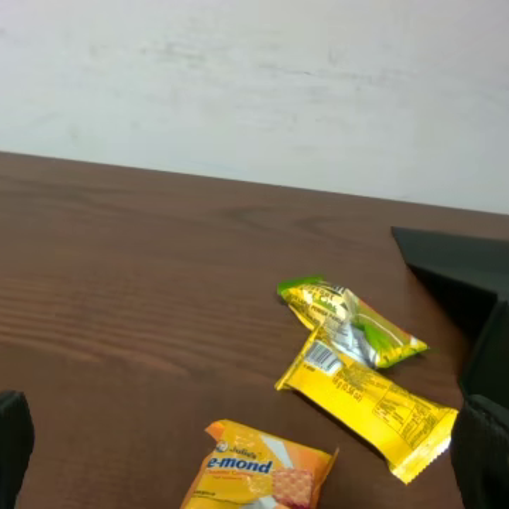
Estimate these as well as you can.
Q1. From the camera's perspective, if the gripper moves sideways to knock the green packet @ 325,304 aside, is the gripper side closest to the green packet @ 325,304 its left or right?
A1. right

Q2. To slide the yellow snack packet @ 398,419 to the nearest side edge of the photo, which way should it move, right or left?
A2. right

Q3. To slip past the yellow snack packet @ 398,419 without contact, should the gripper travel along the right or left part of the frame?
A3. left

